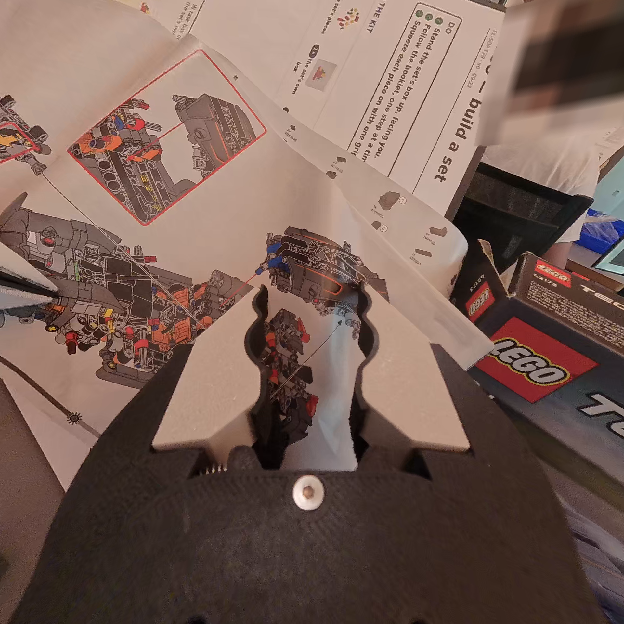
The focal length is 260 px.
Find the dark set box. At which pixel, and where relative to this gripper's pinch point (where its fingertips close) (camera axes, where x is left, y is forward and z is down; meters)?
(540, 354), offset (-0.118, -0.016, 0.037)

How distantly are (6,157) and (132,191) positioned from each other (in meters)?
0.064

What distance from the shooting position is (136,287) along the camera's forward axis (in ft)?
0.459

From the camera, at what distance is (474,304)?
160 mm

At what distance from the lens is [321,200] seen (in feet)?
0.503

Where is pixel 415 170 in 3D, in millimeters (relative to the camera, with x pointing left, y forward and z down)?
(-61, 155, -84)

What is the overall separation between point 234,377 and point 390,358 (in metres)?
0.049

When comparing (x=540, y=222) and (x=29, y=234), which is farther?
(x=540, y=222)

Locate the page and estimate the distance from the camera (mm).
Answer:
(202, 84), 141 mm

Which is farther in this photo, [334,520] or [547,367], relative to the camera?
[547,367]

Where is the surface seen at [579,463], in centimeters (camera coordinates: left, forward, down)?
(-15.0, 14.7, 8.5)

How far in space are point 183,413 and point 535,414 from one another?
0.184m

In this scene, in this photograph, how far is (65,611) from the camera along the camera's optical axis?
0.037 metres

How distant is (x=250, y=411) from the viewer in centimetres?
6.8

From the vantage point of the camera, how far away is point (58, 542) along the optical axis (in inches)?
1.82

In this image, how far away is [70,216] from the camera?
132 millimetres

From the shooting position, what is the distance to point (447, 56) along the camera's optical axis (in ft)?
0.514

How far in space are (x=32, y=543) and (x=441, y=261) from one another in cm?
37.3

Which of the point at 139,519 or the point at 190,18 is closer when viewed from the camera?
the point at 139,519
